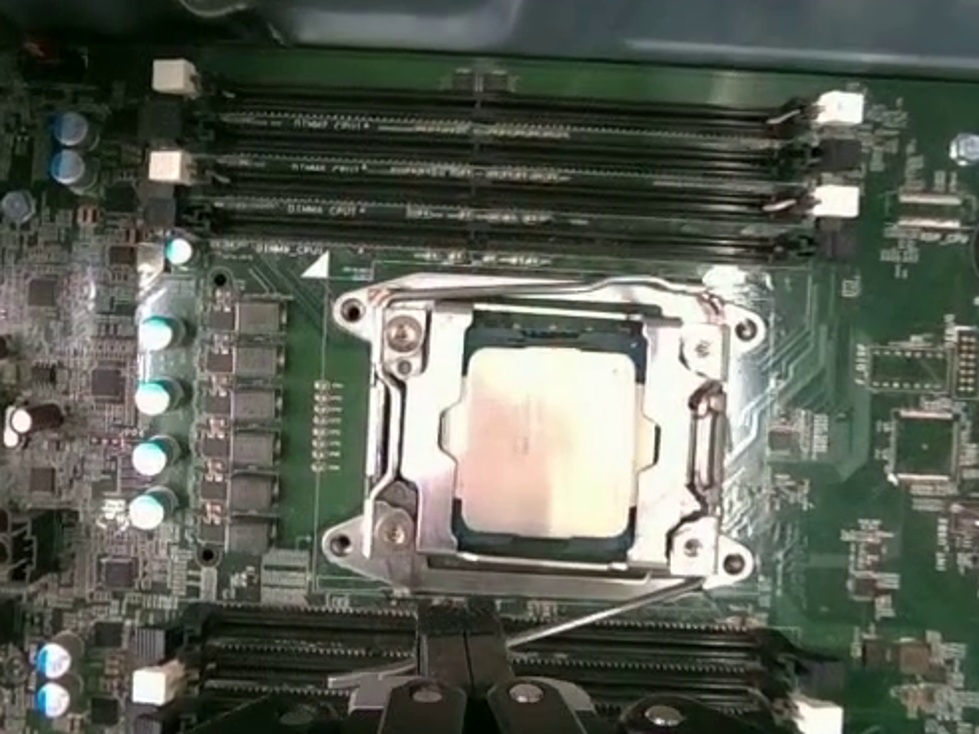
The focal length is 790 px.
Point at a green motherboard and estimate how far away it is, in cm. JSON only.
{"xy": [894, 345], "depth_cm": 18.9}
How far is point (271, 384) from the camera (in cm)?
18.6
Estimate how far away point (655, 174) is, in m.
0.187
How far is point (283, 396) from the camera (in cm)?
18.9
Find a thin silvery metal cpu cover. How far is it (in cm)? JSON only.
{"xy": [412, 444], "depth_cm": 18.3}
